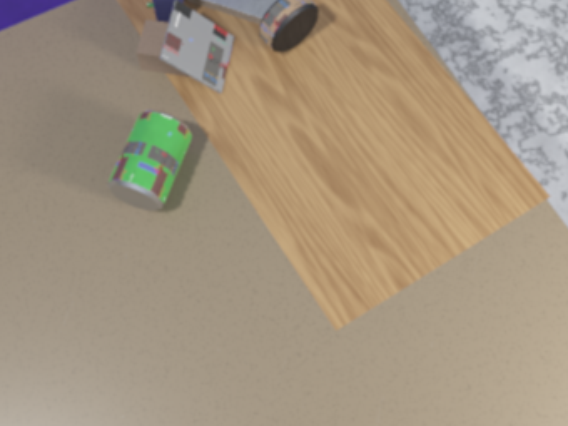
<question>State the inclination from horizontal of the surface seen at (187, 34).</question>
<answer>Approximately 41 degrees</answer>
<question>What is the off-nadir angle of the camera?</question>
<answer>Approximately 22 degrees</answer>
